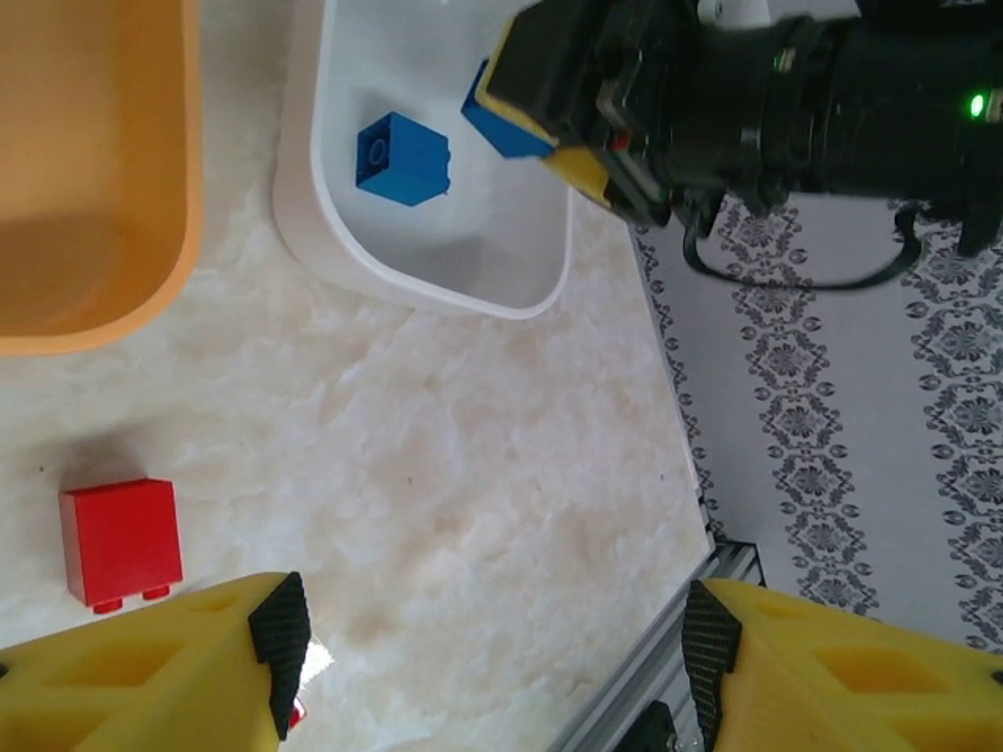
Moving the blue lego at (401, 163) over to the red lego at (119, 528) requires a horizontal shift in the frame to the left.
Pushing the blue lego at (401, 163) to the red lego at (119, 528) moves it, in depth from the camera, closer
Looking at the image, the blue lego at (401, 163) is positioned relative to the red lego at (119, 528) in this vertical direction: up.
